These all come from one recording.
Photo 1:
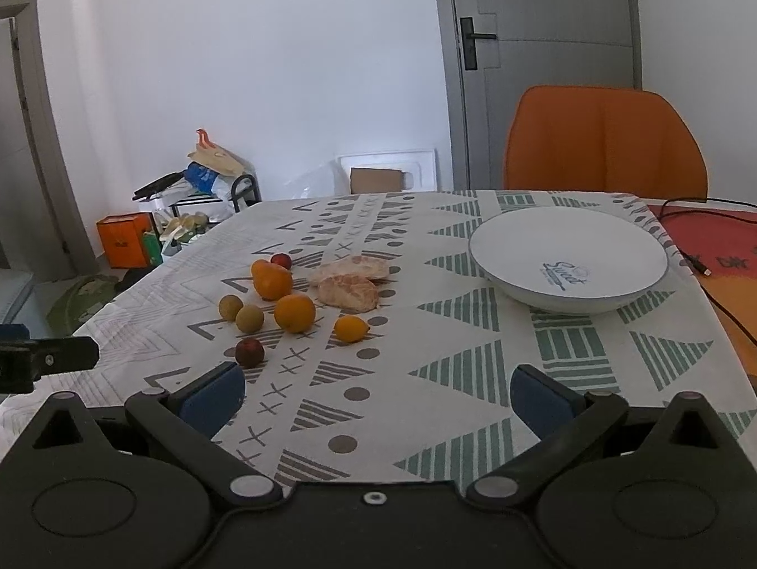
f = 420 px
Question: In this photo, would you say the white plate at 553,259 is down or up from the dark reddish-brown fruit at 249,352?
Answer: Up

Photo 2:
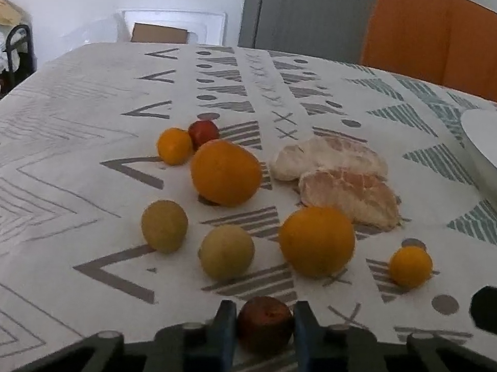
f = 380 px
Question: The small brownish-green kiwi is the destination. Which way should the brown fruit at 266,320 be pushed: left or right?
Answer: Left

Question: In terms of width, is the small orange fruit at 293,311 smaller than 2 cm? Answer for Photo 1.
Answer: No

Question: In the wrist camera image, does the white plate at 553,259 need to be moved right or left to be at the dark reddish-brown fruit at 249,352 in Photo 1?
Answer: Left

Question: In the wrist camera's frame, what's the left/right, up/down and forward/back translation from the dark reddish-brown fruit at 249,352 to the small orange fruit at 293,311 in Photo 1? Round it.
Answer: Right: 3 cm, up: 3 cm, forward: 3 cm

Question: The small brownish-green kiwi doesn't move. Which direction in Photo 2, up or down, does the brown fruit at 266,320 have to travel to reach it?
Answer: Up

